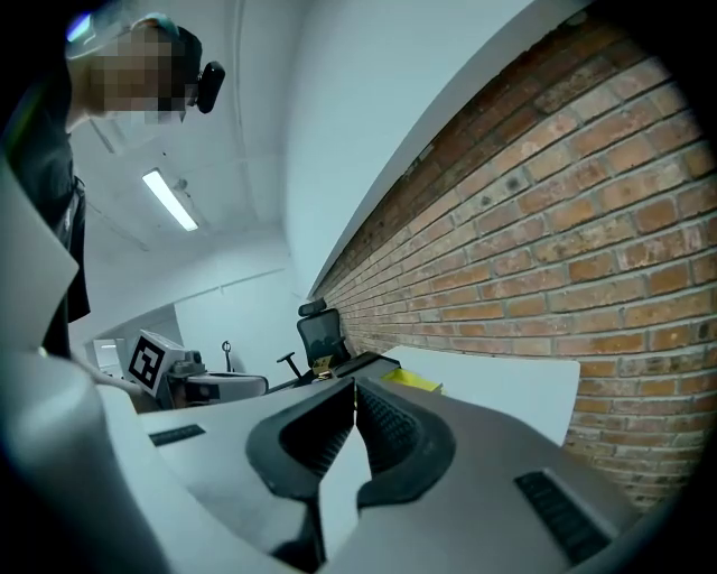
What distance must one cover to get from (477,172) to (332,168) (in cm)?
65.9

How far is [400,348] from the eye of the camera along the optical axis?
0.882 m

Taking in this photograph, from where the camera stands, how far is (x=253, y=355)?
2.490 meters

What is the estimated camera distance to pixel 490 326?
1.419ft

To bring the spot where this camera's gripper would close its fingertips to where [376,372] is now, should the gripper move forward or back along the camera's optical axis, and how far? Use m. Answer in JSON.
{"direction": "forward", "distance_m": 0.442}

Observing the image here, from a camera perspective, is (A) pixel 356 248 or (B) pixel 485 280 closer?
(B) pixel 485 280

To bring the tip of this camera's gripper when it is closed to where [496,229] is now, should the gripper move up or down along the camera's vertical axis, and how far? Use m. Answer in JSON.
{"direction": "up", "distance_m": 0.214}

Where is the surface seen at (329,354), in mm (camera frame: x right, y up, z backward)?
(-300, -651, -1671)

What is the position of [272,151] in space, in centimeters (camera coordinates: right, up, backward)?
(-104.5, 169.5, -157.6)

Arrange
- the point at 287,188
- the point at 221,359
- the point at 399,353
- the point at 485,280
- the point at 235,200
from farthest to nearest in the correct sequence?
the point at 221,359
the point at 235,200
the point at 287,188
the point at 399,353
the point at 485,280

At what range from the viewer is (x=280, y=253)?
9.903 ft

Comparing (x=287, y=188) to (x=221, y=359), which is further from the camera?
(x=221, y=359)

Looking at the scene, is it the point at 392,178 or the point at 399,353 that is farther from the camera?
the point at 399,353

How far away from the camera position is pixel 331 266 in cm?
144.5

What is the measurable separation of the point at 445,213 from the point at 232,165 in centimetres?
245.4

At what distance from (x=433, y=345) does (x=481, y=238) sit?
1.561ft

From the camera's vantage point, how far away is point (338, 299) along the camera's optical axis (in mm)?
1695

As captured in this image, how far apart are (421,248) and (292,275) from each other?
9.321 feet

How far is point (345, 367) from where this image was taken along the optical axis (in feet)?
2.148

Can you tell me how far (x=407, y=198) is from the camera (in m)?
0.582

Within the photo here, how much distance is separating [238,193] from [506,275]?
3.040 m

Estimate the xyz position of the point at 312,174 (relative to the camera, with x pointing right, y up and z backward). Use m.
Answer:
(-0.312, 0.779, -0.972)

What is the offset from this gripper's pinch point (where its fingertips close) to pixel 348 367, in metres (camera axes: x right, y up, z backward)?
(-0.033, -0.249, -0.537)

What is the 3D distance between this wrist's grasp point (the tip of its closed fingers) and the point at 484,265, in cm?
48.6

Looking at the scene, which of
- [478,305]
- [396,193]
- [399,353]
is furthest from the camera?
[399,353]

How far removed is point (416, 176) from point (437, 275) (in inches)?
14.10

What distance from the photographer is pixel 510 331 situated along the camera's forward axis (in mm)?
376
